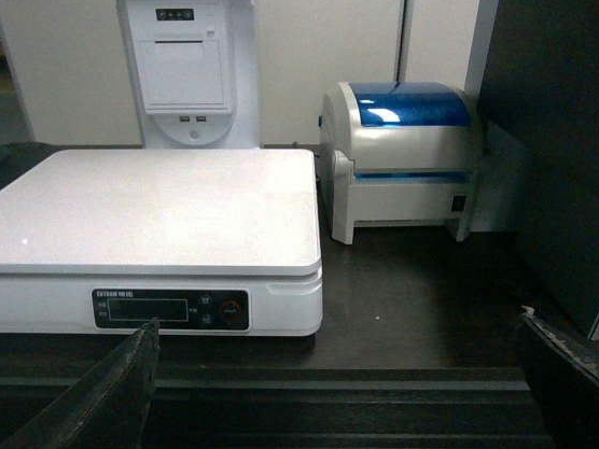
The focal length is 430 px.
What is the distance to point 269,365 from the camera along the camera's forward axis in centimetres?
36.9

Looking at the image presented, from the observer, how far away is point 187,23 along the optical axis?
55.7 centimetres

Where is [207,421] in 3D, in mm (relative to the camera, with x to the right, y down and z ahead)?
(-92, 198, 430)

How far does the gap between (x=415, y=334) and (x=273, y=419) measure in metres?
0.17

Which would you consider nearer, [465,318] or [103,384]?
[103,384]

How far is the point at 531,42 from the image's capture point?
0.39 m

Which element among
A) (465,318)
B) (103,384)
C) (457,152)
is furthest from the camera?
(457,152)

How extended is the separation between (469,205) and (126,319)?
39.9 cm

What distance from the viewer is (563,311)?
43.2cm

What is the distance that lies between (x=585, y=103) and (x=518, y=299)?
21.3 centimetres

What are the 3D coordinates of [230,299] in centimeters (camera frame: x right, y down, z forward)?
(-5.7, 6.3, 36.1)

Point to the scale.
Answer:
[144,207]

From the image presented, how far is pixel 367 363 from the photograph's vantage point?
0.38 m

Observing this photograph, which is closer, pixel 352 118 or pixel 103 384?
pixel 103 384

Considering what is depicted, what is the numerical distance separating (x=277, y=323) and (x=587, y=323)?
28.2cm

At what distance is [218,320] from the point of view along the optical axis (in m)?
0.36

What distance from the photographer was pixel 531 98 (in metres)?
0.39

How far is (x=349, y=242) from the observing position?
54.3cm
